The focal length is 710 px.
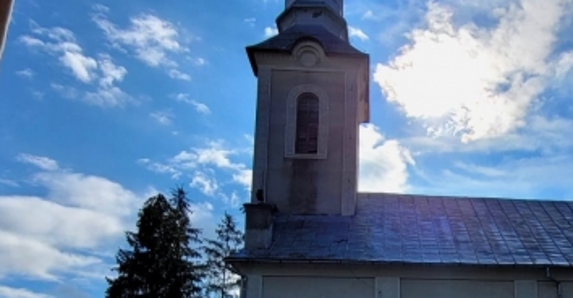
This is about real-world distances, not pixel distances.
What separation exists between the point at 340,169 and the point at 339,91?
2116mm

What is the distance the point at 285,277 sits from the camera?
49.6 feet

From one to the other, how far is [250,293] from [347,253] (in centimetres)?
219

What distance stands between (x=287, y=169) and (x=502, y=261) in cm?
590

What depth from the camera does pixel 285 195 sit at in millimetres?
17691

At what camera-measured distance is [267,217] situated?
16038mm

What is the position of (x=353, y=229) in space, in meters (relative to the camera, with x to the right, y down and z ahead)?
(1.62, 1.90, 16.60)

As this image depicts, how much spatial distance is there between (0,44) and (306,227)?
1473 cm

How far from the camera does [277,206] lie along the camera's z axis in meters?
17.6

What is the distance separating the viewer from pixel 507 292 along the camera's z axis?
14.7 m

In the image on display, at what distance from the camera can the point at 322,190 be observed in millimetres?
17592

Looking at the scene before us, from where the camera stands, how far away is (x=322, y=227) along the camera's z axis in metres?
16.8

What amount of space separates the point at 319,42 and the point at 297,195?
13.2 feet

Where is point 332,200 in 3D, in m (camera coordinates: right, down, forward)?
(1.19, 1.27, 17.48)

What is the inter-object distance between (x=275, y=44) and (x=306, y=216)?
4.69 meters

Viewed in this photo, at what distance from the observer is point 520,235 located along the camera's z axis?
16551 mm

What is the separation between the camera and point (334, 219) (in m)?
17.2

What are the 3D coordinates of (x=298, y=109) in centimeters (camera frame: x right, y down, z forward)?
(39, -101, 1852)
